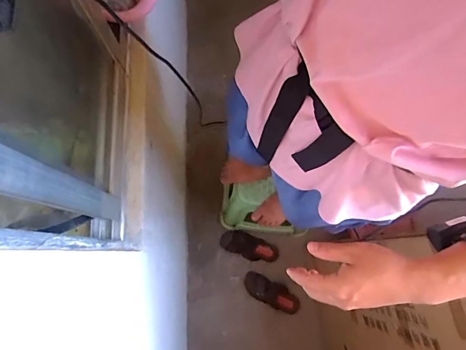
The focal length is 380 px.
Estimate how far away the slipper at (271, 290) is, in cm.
172.5
